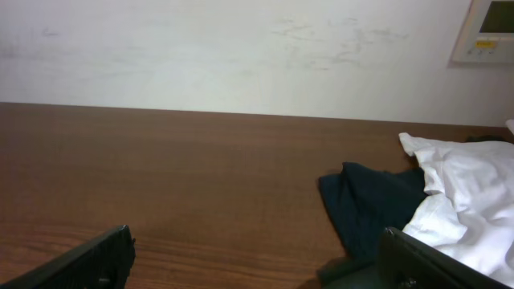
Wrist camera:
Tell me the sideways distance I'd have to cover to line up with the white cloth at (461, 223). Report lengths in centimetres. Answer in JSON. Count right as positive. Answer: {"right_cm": 24.7}
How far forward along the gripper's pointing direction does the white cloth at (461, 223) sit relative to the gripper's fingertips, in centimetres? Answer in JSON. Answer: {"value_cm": 17.2}
